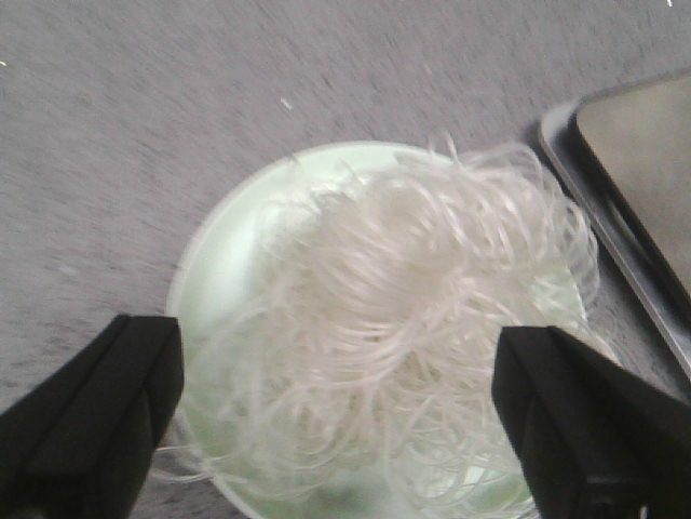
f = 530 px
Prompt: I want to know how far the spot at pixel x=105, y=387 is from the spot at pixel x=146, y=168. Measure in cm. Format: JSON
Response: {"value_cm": 19.8}

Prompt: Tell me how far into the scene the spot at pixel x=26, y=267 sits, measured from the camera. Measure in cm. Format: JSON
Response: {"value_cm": 23.5}

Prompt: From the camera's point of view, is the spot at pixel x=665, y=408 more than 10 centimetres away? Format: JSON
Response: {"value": false}

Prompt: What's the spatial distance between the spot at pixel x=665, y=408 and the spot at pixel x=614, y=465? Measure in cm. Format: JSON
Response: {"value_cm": 1.1}

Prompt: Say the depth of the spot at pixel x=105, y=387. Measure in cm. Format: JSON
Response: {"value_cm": 8.3}

